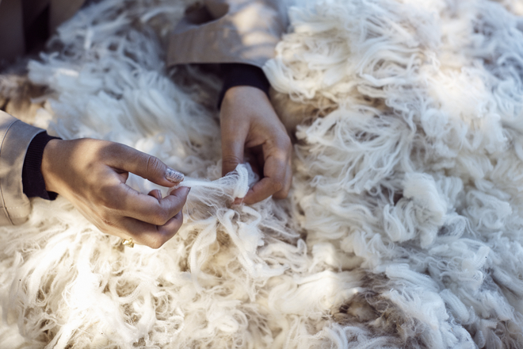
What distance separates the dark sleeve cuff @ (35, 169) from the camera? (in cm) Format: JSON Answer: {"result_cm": 37.4}
